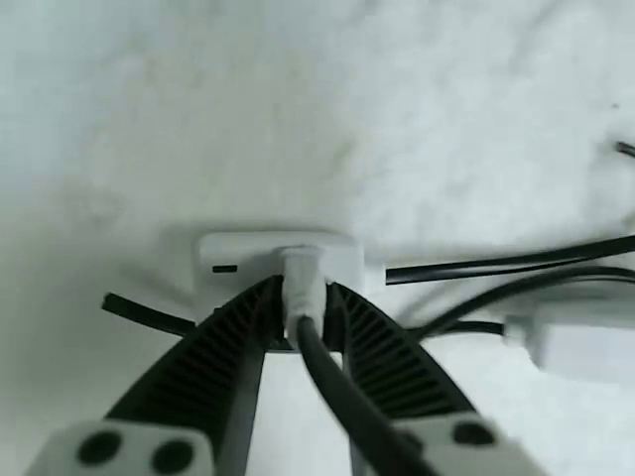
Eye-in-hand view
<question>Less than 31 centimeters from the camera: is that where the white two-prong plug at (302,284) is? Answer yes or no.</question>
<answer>yes</answer>
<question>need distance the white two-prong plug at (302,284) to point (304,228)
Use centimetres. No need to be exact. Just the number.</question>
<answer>3</answer>
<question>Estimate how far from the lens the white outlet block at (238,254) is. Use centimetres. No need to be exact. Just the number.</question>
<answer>15</answer>
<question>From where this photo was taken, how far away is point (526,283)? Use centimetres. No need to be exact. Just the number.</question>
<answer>16</answer>
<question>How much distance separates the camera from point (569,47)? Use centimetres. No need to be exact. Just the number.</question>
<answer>15</answer>
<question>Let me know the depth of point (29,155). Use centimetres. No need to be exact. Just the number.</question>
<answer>15</answer>
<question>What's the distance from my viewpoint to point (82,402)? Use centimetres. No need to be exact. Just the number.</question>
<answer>17</answer>
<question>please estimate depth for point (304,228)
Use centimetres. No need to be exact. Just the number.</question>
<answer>16</answer>
